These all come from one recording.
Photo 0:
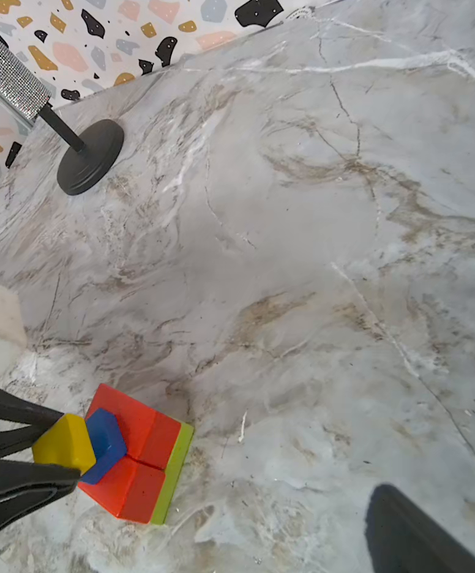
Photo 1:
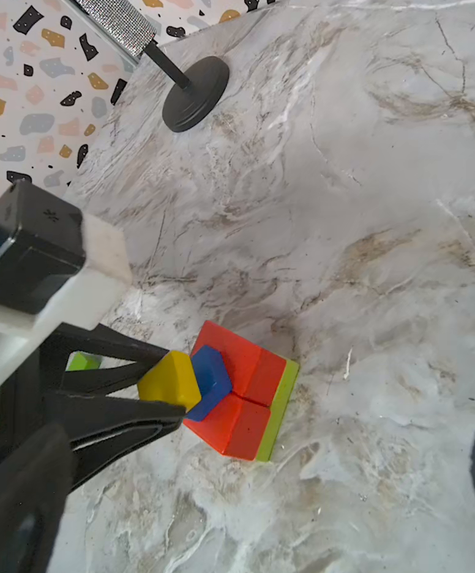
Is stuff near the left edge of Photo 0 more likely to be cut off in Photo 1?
no
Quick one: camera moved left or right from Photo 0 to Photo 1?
left
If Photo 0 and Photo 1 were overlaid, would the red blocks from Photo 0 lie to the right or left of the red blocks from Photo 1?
left
